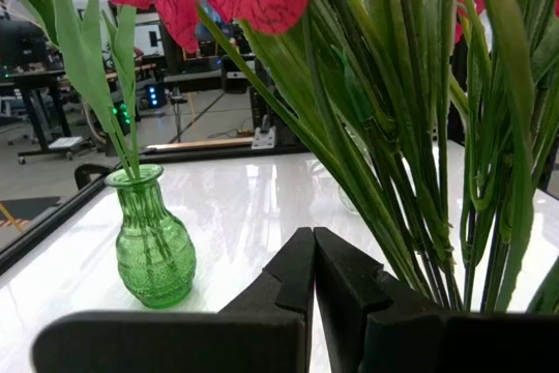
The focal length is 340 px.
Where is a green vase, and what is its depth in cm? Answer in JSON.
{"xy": [154, 245], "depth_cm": 29.9}
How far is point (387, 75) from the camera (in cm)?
8.6
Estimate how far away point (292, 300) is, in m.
0.062
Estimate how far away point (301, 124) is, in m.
0.098
